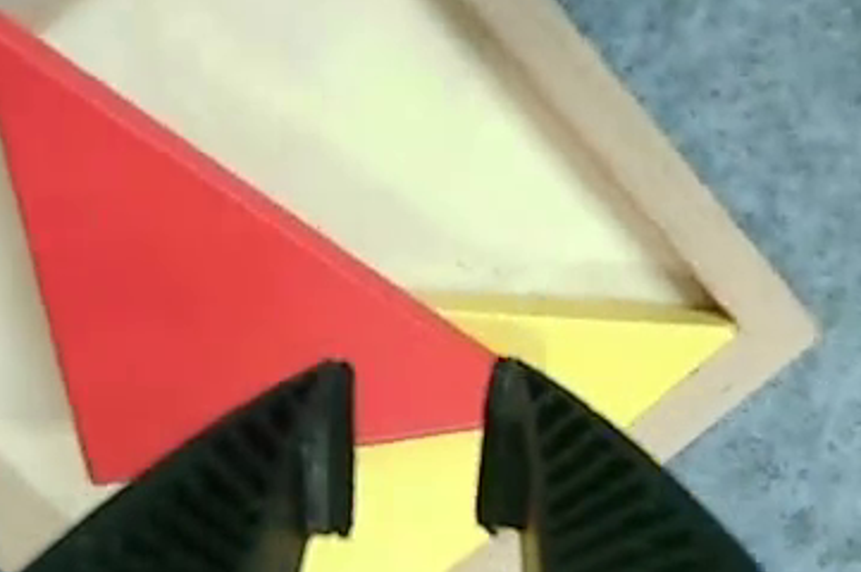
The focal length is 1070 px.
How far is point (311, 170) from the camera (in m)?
0.163
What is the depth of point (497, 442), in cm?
11.4
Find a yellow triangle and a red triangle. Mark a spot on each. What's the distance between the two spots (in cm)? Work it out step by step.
Yellow triangle: at (618, 356), depth ≈ 16.4 cm
Red triangle: at (189, 291), depth ≈ 15.1 cm
Offset in the image plane ≈ 6.4 cm
Depth offset = 16.4 − 15.1 = 1.3 cm
Distance = √(offset in the image plane² + depth offset²) = √(6.4² + 1.3²) = 6.5 cm
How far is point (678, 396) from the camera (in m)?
0.167
